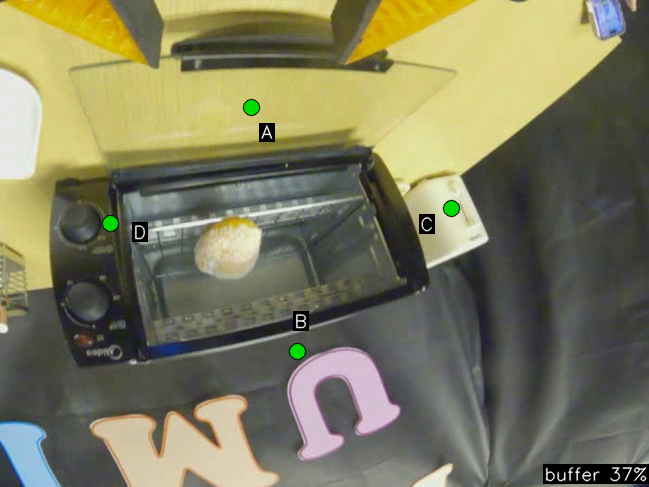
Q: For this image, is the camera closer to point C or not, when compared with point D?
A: No.
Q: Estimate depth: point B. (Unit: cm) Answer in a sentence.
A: The estimated depth of point B from the camera is 81.2 cm.
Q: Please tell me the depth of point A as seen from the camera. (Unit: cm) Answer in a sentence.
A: The distance between the lens and point A is 27.0 cm.
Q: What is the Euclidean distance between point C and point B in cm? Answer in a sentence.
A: The vector from point C to point B has a length of 49.8 cm.
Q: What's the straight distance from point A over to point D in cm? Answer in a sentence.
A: Going straight from point A to point D covers 16.7 cm.
